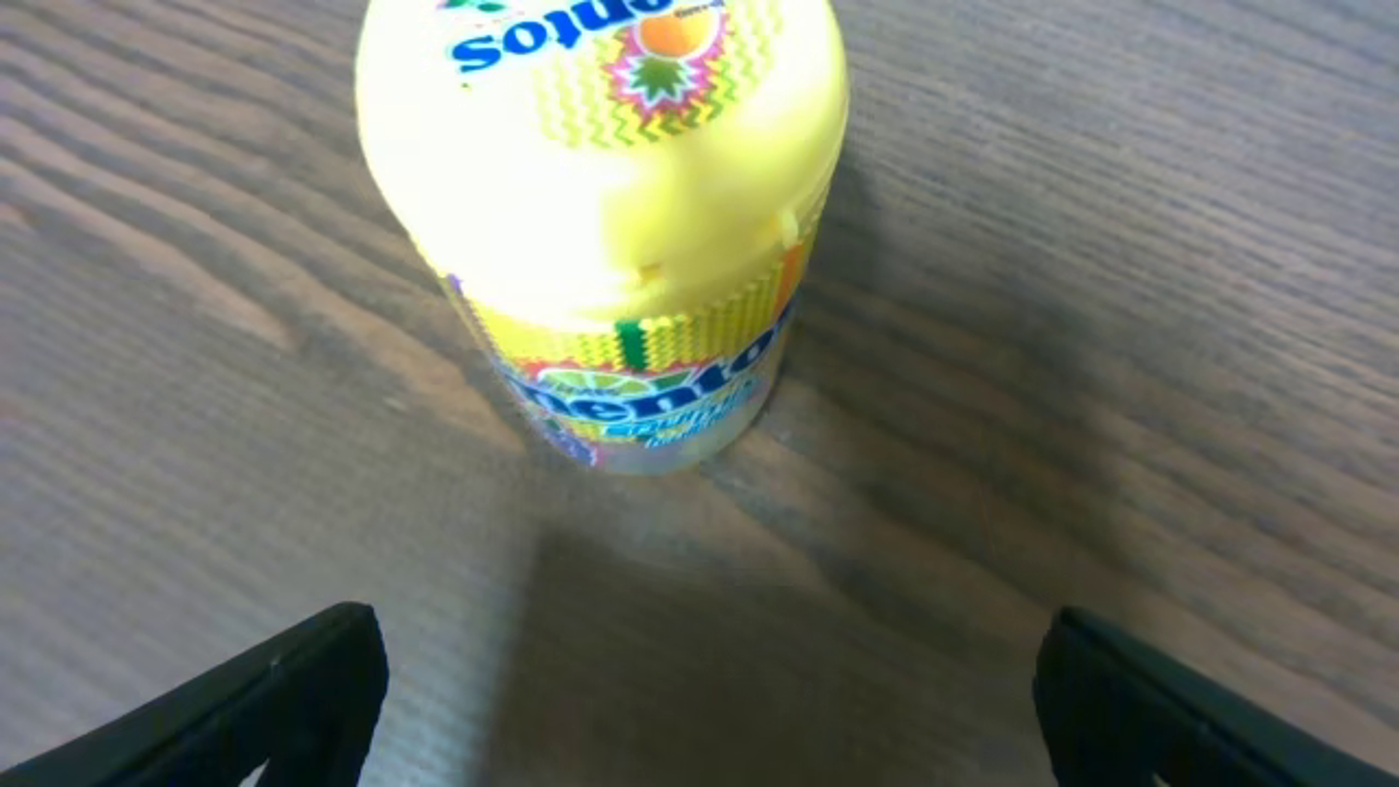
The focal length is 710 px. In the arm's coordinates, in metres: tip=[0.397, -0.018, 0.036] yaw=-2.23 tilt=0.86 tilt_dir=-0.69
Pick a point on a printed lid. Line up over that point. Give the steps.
Printed lid: pixel (600, 134)
Spot straight below the gripper: (689, 661)
Gap right in the picture ≈ -0.012 m
Gap up in the picture ≈ 0.044 m
Picture right, in the arm's axes = (cos(yaw), sin(yaw)) = (cos(-2.23), sin(-2.23)) = (-0.612, -0.790)
Picture up, in the arm's axes = (-sin(yaw), cos(yaw)) = (0.790, -0.612)
Move = gap right · picture right + gap up · picture up = -0.012 · (-0.612, -0.790) + 0.044 · (0.790, -0.612) = (0.042, -0.017) m
New position = tip + move = (0.397, -0.018) + (0.042, -0.017) = (0.439, -0.035) m
Distance to move = √(0.042² + (-0.017)²) = 0.045 m
Already lined up (within 0.02 m)? 0.045 ≥ 0.02, so no
